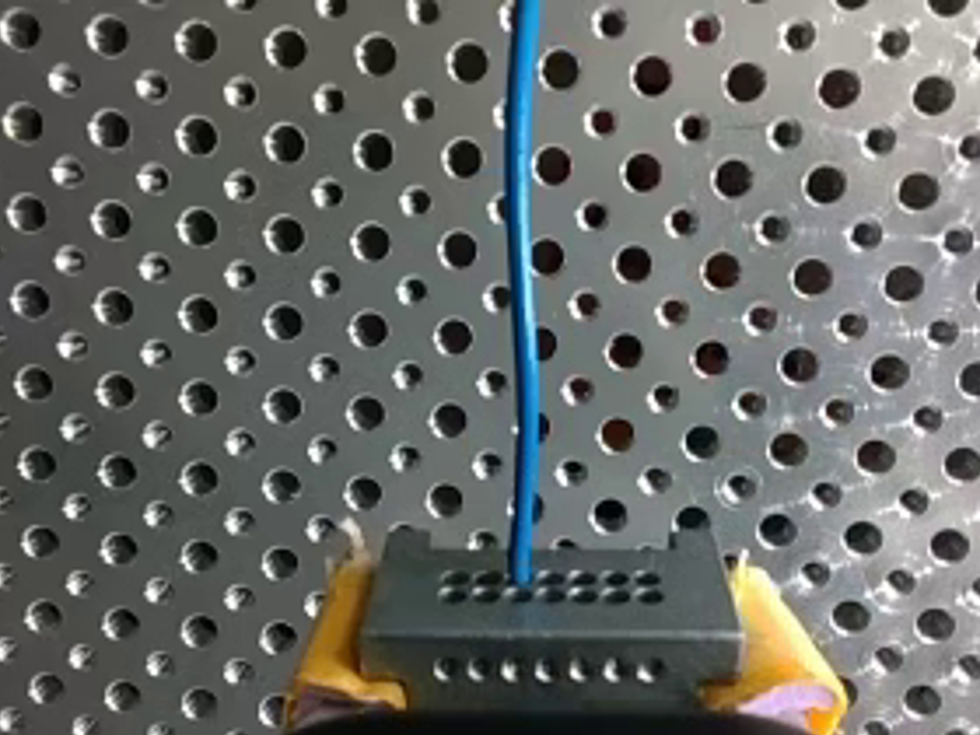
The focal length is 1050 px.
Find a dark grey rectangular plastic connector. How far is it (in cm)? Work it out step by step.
Pixel: (617, 635)
Edges: (365, 621), (736, 621)
Apparent span = 736 - 365 = 371 px
Physical span: about 3.9 cm
Depth = focal length * physical span / apparent span = 1050 * 3.9 / 371 = 11.0 cm
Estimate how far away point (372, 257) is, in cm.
24.8
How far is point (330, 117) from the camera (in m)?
0.236
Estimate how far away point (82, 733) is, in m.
0.278
